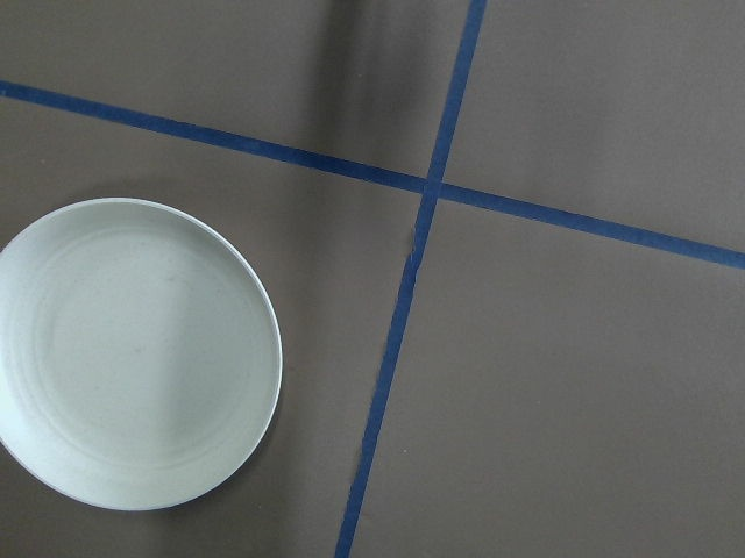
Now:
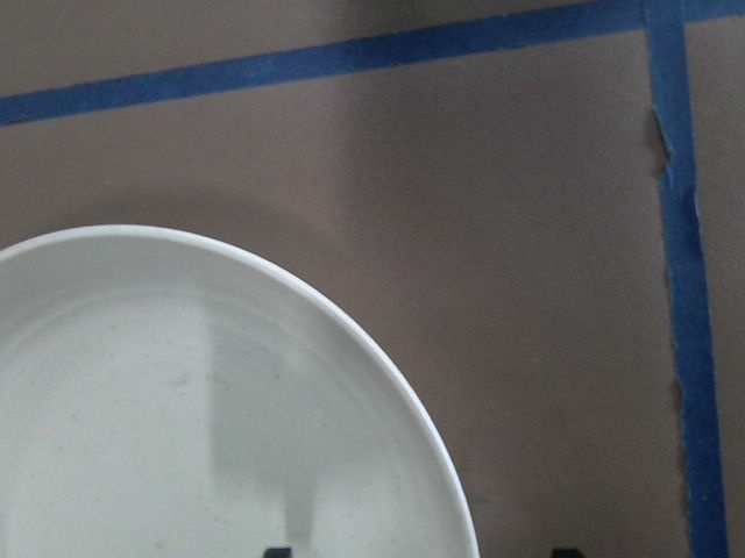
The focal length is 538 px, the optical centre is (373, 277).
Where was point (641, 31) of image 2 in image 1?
[420, 195]
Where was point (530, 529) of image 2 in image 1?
[309, 386]
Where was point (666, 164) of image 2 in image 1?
[411, 253]
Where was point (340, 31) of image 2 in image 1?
[294, 143]
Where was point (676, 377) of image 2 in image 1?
[387, 341]
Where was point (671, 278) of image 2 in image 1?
[397, 300]
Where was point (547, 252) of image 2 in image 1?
[353, 274]
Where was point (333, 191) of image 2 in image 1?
[269, 215]
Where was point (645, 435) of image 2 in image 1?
[367, 360]
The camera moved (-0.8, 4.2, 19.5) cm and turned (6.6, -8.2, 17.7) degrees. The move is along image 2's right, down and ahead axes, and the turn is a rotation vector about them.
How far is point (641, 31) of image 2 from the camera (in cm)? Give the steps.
Same point in image 1: (420, 195)
Lens distortion: small
Corrected for the turn = (420, 195) rotated by (-6.6, 8.2, -17.7) degrees = (479, 233)
Disparity in y = 233 - 31 = 202 px
Pixels from centre = 233 - 277 = -44 px
Depth = (focal length * move down - pixels from centre * move ahead) / disparity = (538 * 4.2 - (-44) * 19.5) / 202 = (2259.6 - (-858)) / 202 = 3117.6 / 202 = 15.4 cm
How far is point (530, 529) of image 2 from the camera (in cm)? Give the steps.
Same point in image 1: (309, 386)
Lens distortion: small
Corrected for the turn = (309, 386) rotated by (-6.6, 8.2, -17.7) degrees = (431, 454)
Disparity in x = 431 - 530 = -99 px
Pixels from centre = 431 - 373 = 58 px
Depth = (focal length * move right - pixels from centre * move ahead) / disparity = (538 * (-0.8) - 58 * 19.5) / (-99) = (-430.4 - 1131) / (-99) = -1561.4 / (-99) = 15.8 cm
